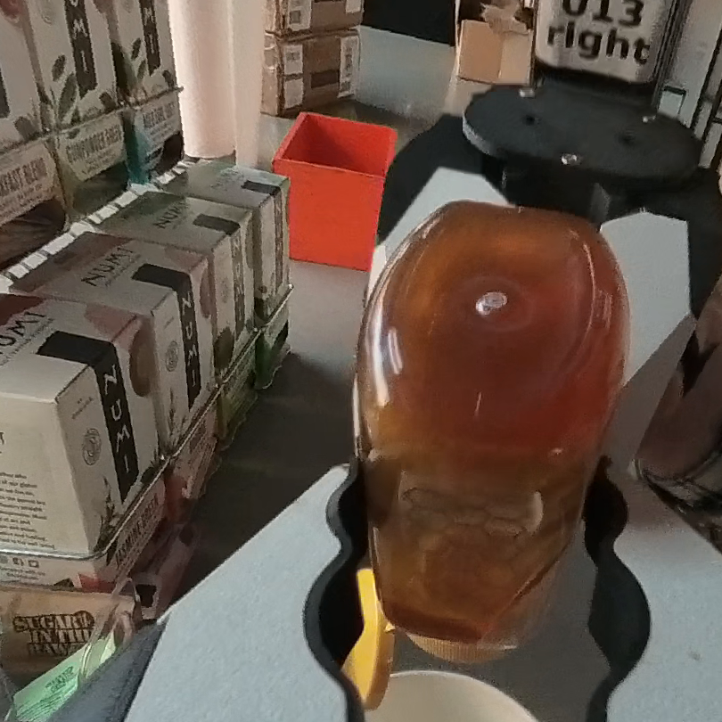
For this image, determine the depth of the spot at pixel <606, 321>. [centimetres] 11.4cm
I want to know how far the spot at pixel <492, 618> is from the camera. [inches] 5.2in
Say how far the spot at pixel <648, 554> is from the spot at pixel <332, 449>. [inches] 18.4in
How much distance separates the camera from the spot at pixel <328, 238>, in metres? 0.885m
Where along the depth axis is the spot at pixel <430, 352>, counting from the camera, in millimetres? 116mm
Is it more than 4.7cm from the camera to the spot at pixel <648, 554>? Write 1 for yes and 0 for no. 1
